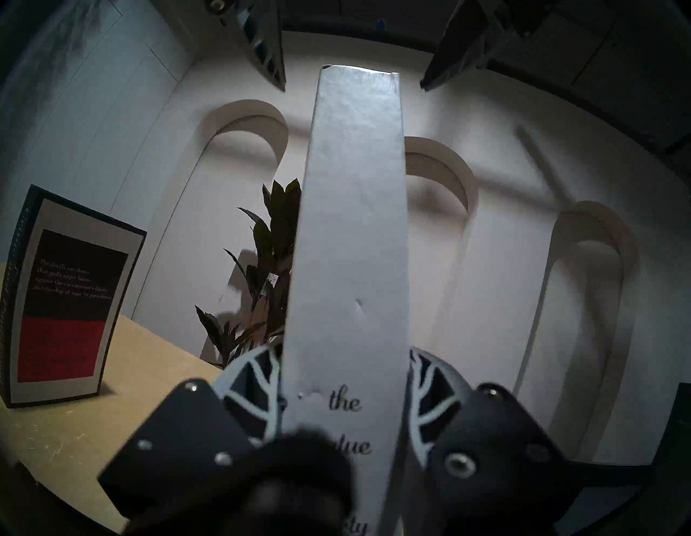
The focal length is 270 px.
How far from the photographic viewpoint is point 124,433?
0.290 m

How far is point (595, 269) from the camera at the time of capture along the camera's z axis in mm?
1559

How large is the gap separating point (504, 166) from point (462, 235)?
50.9 centimetres

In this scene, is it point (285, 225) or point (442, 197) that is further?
point (442, 197)

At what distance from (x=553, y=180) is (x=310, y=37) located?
83.28 inches

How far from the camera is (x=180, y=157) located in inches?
71.33

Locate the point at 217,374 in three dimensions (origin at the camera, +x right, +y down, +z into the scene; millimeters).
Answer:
(-299, 254, 606)

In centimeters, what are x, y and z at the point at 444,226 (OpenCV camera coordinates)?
(67.8, -28.1, 171.5)

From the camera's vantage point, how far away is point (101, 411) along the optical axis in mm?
302

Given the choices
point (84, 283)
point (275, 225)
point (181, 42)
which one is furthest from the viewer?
point (181, 42)

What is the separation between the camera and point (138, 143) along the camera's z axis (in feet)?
5.890

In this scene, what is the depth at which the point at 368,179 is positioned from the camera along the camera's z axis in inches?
3.99

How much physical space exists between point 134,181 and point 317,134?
240.2cm

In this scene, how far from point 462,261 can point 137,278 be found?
225.8 cm

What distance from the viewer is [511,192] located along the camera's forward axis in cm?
152.2

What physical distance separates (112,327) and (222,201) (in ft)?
5.795

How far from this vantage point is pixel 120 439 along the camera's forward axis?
0.275 m

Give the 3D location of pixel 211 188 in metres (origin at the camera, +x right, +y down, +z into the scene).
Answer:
(-1.001, -0.622, 1.938)

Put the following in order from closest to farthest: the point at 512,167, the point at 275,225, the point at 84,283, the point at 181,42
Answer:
the point at 84,283 → the point at 275,225 → the point at 512,167 → the point at 181,42

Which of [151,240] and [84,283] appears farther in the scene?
[151,240]

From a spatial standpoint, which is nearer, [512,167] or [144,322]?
[512,167]

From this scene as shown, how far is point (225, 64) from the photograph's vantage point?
1.899m

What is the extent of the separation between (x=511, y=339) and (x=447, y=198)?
0.978 meters
